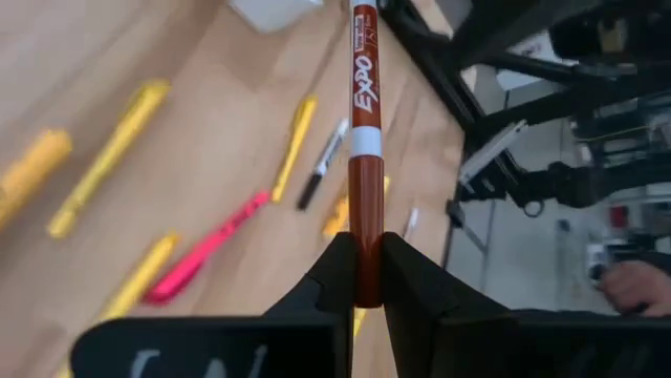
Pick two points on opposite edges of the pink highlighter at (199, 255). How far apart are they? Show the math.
True span ≈ 13.2 cm
Edge pixels: (152, 303), (264, 191)
Apparent span = √((264 − 152)² + (303 − 191)²) = 158 px
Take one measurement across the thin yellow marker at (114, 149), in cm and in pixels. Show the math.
True span ≈ 13.7 cm
Edge pixels: (54, 236), (162, 80)
Apparent span = √((162 − 54)² + (236 − 80)²) = 190 px
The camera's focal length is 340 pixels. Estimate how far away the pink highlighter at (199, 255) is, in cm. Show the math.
Distance = focal length × true span / apparent span = 340 × 13.2 / 158 = 28.4 cm
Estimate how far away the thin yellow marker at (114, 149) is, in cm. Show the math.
Distance = focal length × true span / apparent span = 340 × 13.7 / 190 = 24.5 cm
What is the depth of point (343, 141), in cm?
42.2
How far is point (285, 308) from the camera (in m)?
0.062
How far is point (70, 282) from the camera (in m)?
0.223
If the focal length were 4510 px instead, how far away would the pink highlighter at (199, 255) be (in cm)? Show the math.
Distance = focal length × true span / apparent span = 4510 × 13.2 / 158 = 376.8 cm
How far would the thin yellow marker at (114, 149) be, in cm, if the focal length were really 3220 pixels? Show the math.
Distance = focal length × true span / apparent span = 3220 × 13.7 / 190 = 232.2 cm
